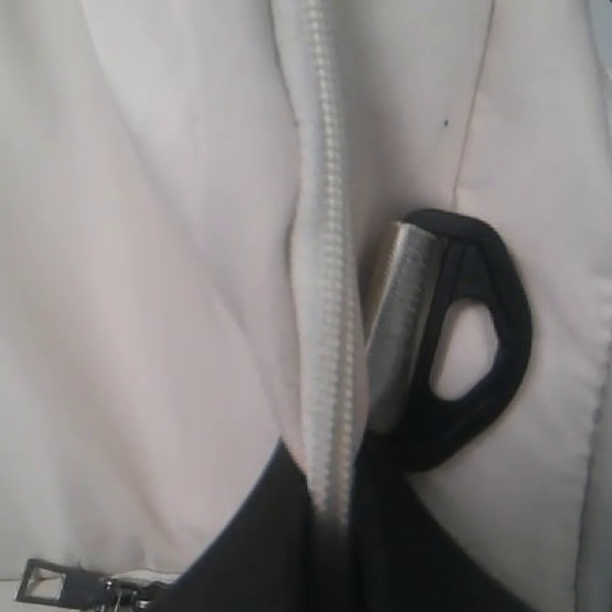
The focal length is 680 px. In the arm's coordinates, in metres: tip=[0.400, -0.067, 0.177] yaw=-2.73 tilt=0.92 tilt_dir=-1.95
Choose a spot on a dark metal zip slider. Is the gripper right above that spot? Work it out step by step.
Dark metal zip slider: pixel (51, 585)
Where the gripper would land: (112, 474)
Error right in the picture ≈ -0.012 m
Error up in the picture ≈ -0.025 m
Picture right, in the arm's axes = (cos(yaw), sin(yaw)) = (cos(-2.73), sin(-2.73)) = (-0.916, -0.400)
Picture up, in the arm's axes = (-sin(yaw), cos(yaw)) = (0.400, -0.916)
Move = error right · picture right + error up · picture up = -0.012 · (-0.916, -0.400) + (-0.025) · (0.400, -0.916) = (0.001, 0.028) m
Target = tip + move = (0.400, -0.067) + (0.001, 0.028) = (0.401, -0.039) m
Length of the move = √(0.001² + 0.028²) = 0.028 m
Lined up (within 0.02 m)? 0.028 ≥ 0.02, so no
